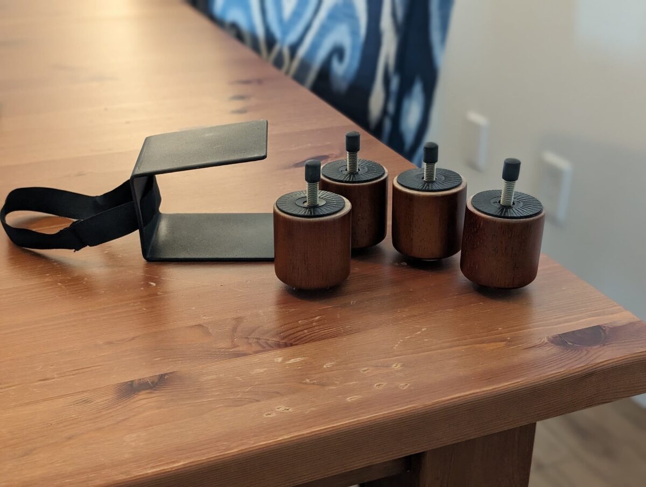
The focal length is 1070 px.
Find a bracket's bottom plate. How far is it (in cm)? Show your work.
Pixel: (212, 237)
Endpoints: (152, 238), (273, 235)
Apparent span = sqrt((273 - 152)^2 + (238 - 235)^2) = 121 px
Physical span: about 10.1 cm
Distance = focal length * physical span / apparent span = 1070 * 10.1 / 121 = 89.3 cm
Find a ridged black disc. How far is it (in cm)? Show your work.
Pixel: (306, 211)
Endpoints: (275, 204), (345, 204)
Apparent span = 345 - 275 = 70 px
Physical span: about 5.1 cm
Distance = focal length * physical span / apparent span = 1070 * 5.1 / 70 = 78.0 cm
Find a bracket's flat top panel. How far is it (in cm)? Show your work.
Pixel: (202, 147)
Endpoints: (138, 159), (265, 137)
Apparent span = sqrt((265 - 138)^2 + (159 - 137)^2) = 129 px
Physical span: about 10.2 cm
Distance = focal length * physical span / apparent span = 1070 * 10.2 / 129 = 84.6 cm
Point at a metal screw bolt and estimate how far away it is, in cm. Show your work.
Pixel: (509, 180)
Endpoints: (505, 206), (513, 159)
Apparent span = sqrt((513 - 505)^2 + (206 - 159)^2) = 48 px
Physical span: about 3.4 cm
Distance = focal length * physical span / apparent span = 1070 * 3.4 / 48 = 75.8 cm
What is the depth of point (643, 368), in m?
0.74
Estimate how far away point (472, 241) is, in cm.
78.6
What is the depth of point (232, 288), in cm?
82.5
